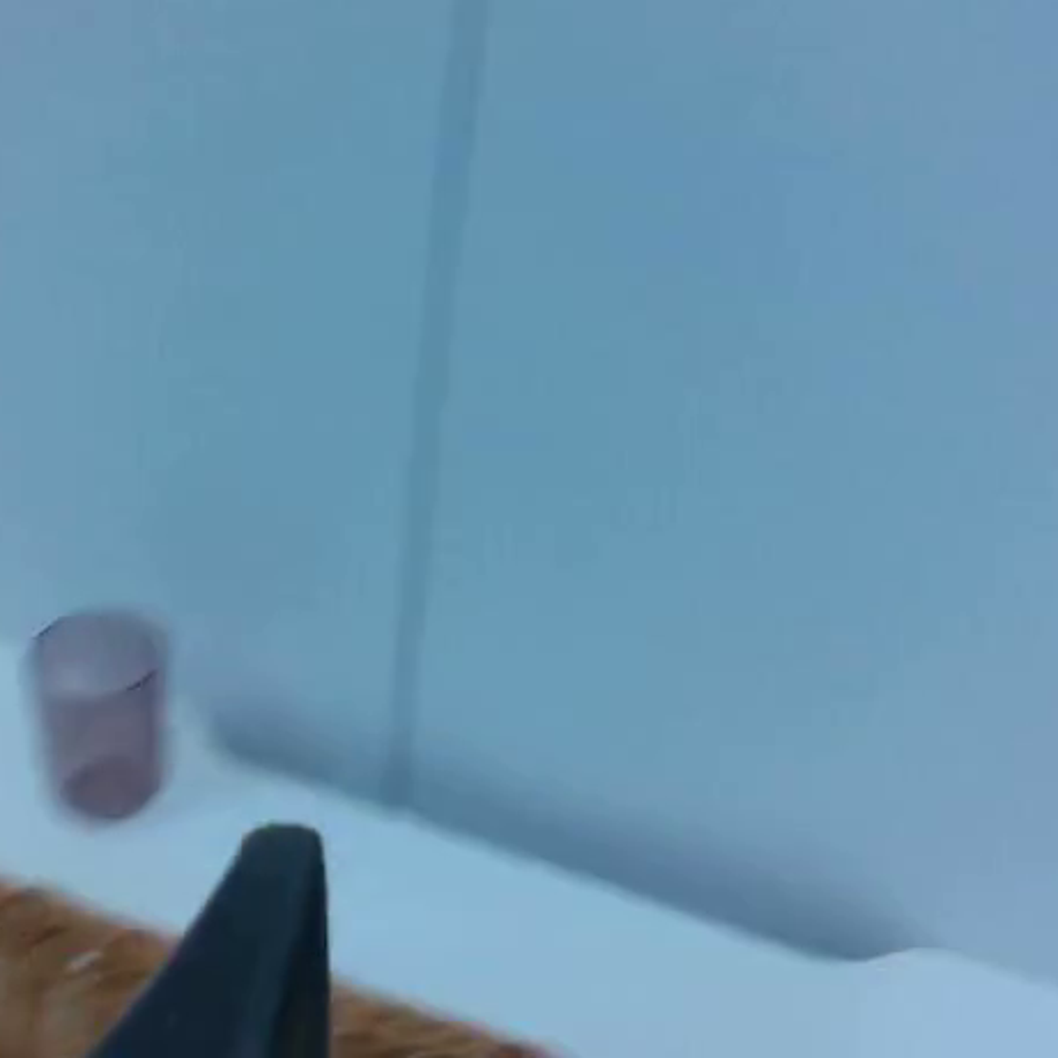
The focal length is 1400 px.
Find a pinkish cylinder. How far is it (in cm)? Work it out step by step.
Pixel: (97, 716)
Edge pixels: (96, 610), (96, 819)
Apparent size = 819 - 610 = 209 px
Actual size ≈ 11.2 cm
Distance = focal length · actual size / apparent size = 1400 · 11.2 / 209 = 75.0 cm
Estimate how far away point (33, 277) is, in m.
0.71
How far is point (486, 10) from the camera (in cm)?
54.0
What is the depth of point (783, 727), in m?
0.68
